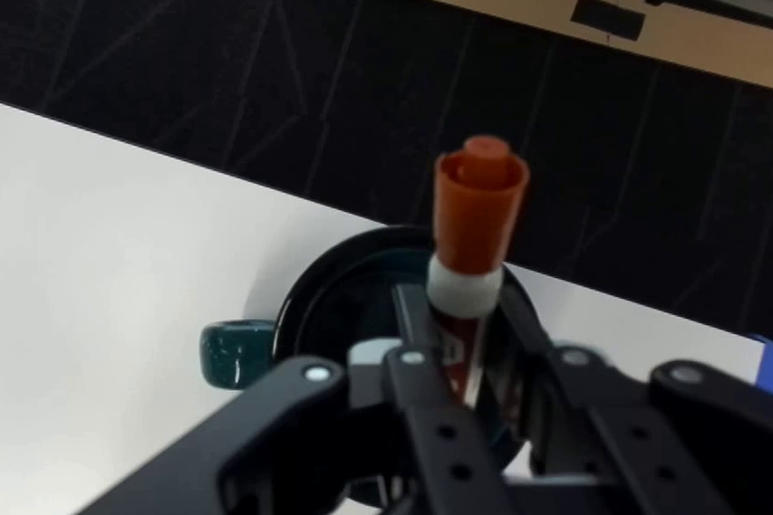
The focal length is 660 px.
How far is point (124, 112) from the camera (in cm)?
109.1
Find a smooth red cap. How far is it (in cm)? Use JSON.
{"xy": [483, 174], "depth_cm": 14.3}
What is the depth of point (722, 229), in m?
1.12
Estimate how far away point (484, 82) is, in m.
1.12
